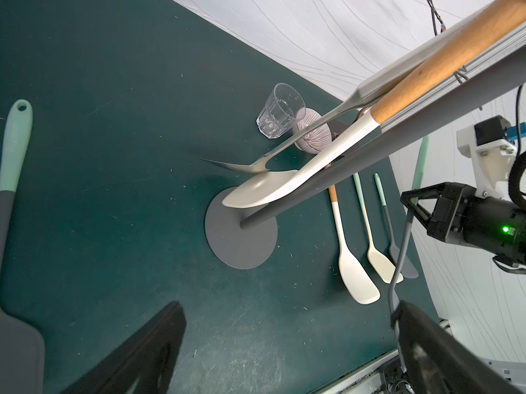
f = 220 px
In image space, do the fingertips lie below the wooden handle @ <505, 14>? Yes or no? Yes.
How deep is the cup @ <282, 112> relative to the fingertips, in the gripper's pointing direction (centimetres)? About 39.7 cm, forward only.
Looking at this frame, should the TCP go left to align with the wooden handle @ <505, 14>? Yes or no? No.
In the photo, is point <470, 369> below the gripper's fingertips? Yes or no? Yes.
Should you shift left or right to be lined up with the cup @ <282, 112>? The cup @ <282, 112>? left.
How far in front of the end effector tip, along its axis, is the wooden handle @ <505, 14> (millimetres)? Approx. 78 mm.
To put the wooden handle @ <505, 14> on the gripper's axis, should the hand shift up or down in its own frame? Shift up.
